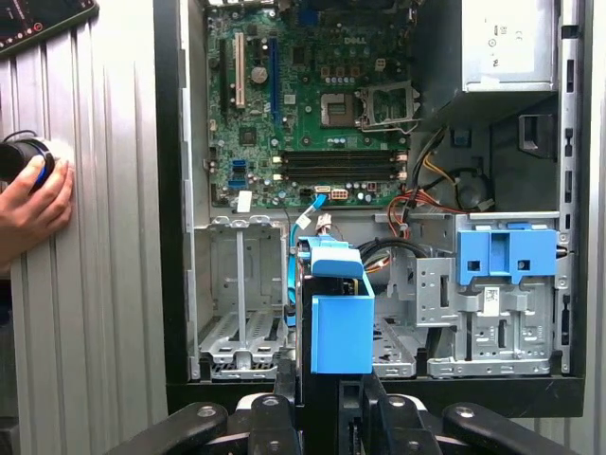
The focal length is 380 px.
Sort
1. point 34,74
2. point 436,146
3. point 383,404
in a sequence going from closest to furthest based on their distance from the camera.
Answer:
point 383,404, point 436,146, point 34,74

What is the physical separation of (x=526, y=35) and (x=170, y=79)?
30.1 cm

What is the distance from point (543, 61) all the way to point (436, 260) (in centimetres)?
19.3

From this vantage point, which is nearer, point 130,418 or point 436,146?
point 436,146

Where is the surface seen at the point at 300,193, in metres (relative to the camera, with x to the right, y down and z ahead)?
(-0.003, -0.047, 0.451)

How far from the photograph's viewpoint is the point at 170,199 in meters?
0.306

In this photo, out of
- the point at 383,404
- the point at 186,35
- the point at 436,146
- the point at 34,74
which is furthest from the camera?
the point at 34,74

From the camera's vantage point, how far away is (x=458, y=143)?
0.468 m

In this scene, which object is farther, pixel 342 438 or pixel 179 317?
pixel 179 317

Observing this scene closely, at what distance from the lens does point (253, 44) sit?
450mm

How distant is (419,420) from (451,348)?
0.835ft

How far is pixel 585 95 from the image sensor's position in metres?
0.304

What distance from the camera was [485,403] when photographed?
31.7 centimetres

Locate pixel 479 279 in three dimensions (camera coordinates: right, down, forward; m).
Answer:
(0.152, 0.040, 0.321)

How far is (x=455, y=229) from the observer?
1.052 feet

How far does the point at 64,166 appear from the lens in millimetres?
460

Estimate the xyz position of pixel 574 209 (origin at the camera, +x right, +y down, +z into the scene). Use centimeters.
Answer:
(22.8, -2.0, 31.2)

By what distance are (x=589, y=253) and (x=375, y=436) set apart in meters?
0.301

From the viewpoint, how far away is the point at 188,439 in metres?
0.092

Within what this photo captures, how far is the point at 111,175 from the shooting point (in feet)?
1.579

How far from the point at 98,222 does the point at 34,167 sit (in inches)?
3.69

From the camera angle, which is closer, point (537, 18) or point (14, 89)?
point (537, 18)

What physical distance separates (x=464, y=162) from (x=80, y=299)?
1.726 feet
